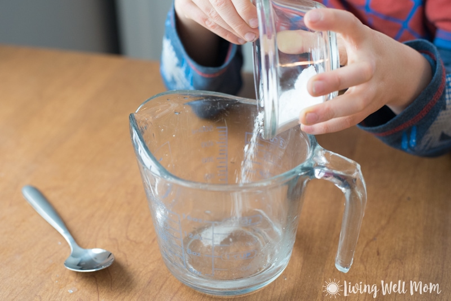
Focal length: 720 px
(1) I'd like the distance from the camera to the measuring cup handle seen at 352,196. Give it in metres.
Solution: 0.504 m.
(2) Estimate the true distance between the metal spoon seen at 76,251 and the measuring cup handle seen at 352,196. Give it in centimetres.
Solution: 23.1 cm.
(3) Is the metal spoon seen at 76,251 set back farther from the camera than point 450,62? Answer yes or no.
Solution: No.
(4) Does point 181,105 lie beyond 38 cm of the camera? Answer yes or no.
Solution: Yes.
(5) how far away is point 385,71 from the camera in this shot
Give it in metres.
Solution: 0.581 m.
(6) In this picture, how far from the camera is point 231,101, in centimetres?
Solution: 59.3 cm.
